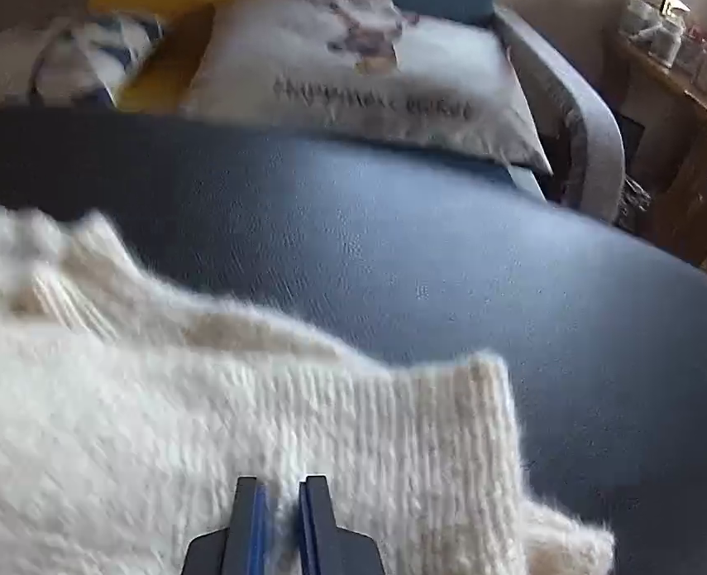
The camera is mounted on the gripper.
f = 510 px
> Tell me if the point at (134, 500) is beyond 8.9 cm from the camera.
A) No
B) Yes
B) Yes
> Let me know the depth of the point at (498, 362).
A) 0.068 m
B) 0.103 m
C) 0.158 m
C) 0.158 m
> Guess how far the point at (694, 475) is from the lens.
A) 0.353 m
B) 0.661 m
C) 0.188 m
C) 0.188 m
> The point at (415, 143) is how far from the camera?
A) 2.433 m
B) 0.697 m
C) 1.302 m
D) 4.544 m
B) 0.697 m
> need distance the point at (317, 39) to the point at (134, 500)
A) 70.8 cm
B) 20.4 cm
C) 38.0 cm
A) 70.8 cm
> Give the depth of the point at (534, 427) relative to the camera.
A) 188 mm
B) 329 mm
A) 188 mm
